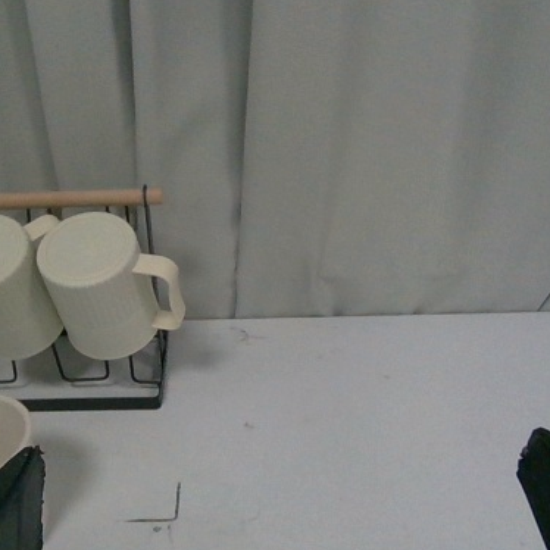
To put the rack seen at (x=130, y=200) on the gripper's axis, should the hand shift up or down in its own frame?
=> It's down.
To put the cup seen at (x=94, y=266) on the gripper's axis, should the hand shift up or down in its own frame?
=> The gripper should go down.
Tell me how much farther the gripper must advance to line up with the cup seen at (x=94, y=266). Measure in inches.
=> Roughly 12.0 inches ahead of the tips.
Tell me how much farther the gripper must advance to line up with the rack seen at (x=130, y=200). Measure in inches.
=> Roughly 15.2 inches ahead of the tips.
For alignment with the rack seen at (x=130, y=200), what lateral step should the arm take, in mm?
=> 75 millimetres to the left.
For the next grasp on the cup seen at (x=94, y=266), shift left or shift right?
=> I'd say left.
